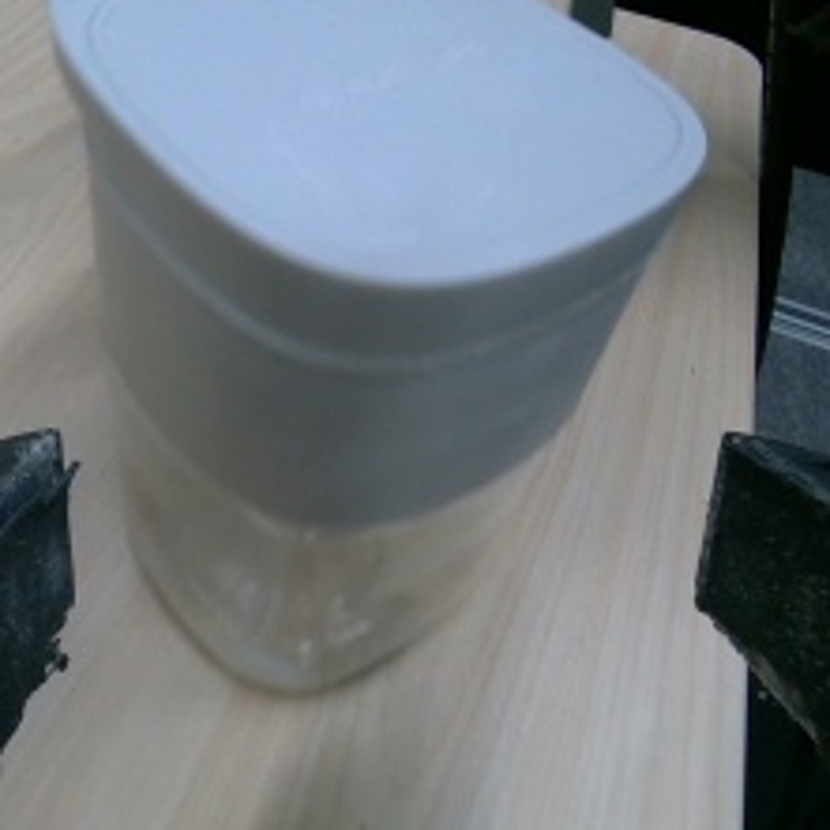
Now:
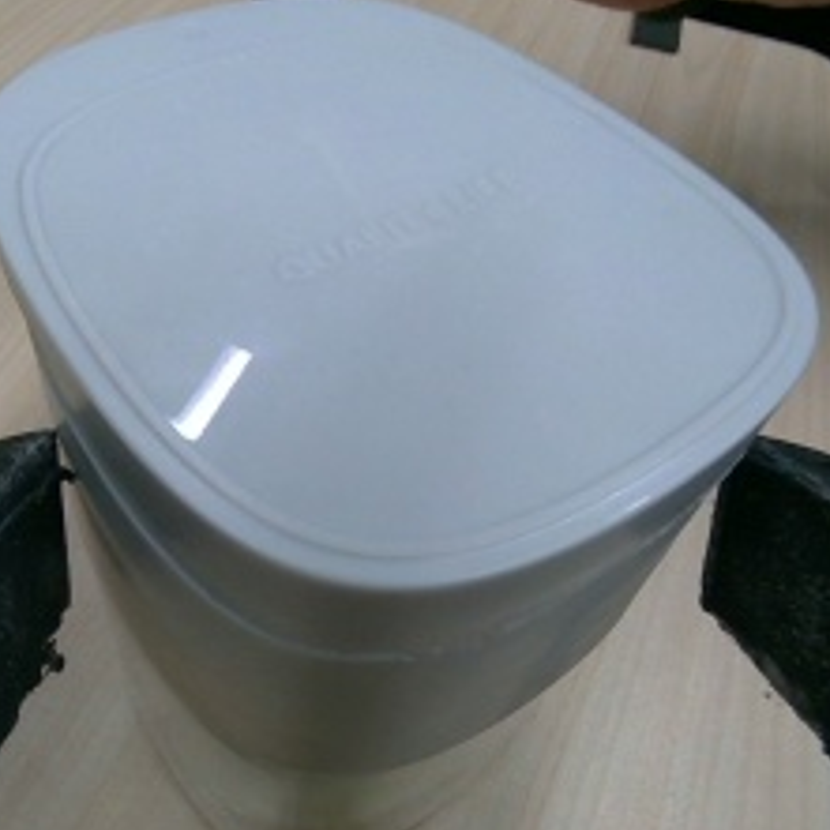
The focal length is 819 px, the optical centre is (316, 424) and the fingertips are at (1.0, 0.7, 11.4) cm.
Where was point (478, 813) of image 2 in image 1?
[445, 651]
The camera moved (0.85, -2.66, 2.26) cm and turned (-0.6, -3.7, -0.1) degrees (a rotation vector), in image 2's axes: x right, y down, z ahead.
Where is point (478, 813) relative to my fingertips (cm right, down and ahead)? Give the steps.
In image 1: (445, 651)
Lens distortion: small
With the camera's turn undone = (445, 651) rotated by (0.6, 3.7, 0.1) degrees = (499, 645)
Disparity in y = 645 - 813 = -168 px
Pixels from centre = 645 - 424 = 221 px
Depth = (focal length * move down - pixels from centre * move ahead) / disparity = (819 * (-2.66) - 221 * 2.26) / (-168) = (-2178.54 - 499.46) / (-168) = -2678 / (-168) = 15.9 cm
Right of the camera = (x - centre x) * depth / focal length = (478 - 316) * 15.9 / 819 = 3.1 cm
Down from the camera = (y - centre y) * depth / focal length = (813 - 424) * 15.9 / 819 = 7.6 cm
From the fingertips = (right, down, depth) - fingertips = (3.1, 7.6, 15.9) - (1.0, 0.7, 11.4) = (2.1, 6.9, 4.5) cm
Would the fingertips close on that exact spot? no
